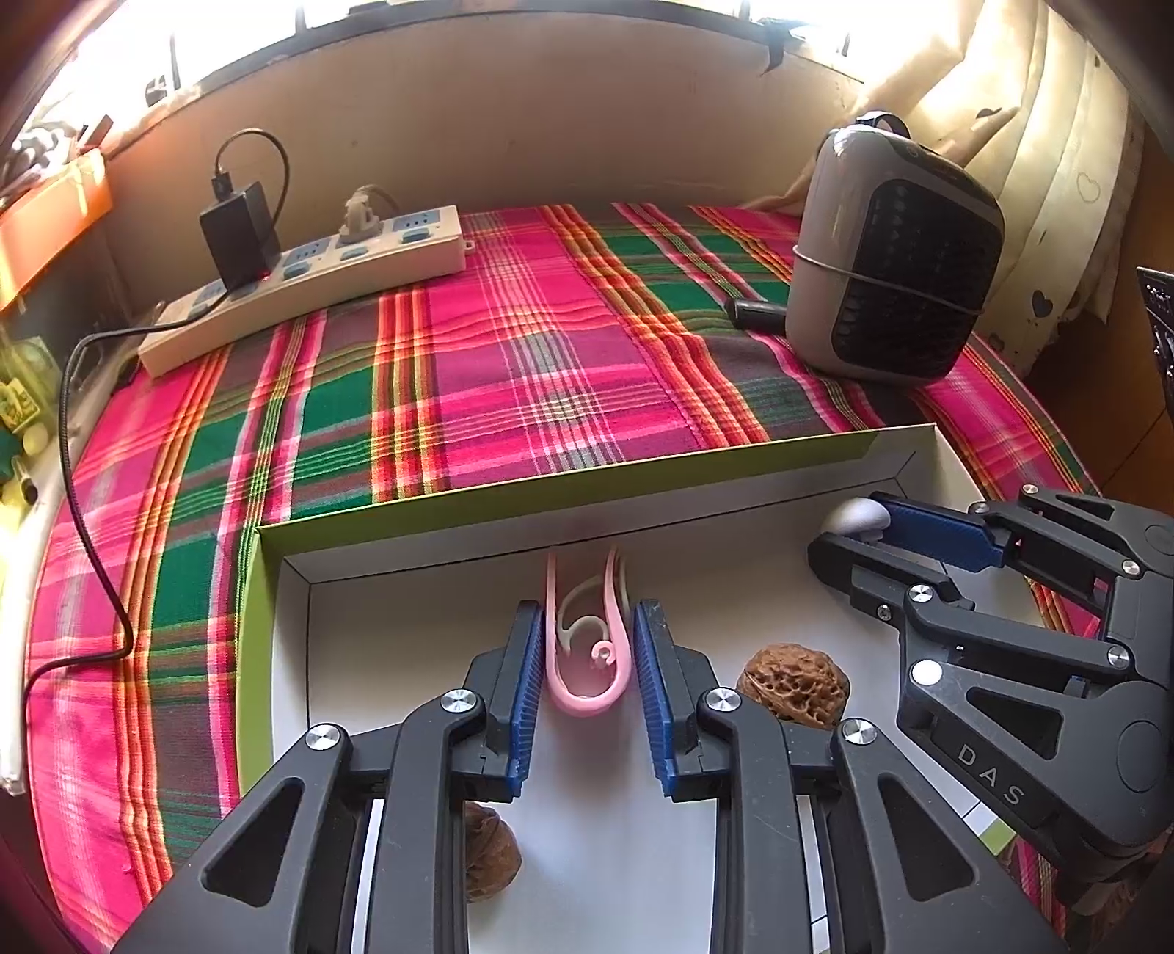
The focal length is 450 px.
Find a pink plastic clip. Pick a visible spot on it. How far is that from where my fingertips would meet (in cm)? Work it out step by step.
Where the fingertips would meet: at (586, 617), depth: about 13.1 cm
Pink plastic clip: at (585, 680), depth: about 10.7 cm
Ahead = object depth - fingertip depth = 10.7 - 13.1 = -2.4 cm
Right of the fingertips: about 0.0 cm
Down from the fingertips: about 1.1 cm
Total distance = sqrt(ahead^2 + right^2 + down^2) = sqrt((-2.4)^2 + 0.0^2 + 1.1^2) = 2.6 cm
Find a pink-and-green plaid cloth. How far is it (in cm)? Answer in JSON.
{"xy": [580, 343], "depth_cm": 20.9}
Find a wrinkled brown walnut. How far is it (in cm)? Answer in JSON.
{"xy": [792, 680], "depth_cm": 9.7}
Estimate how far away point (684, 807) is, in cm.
10.0
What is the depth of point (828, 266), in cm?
15.8
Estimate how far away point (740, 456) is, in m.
0.13
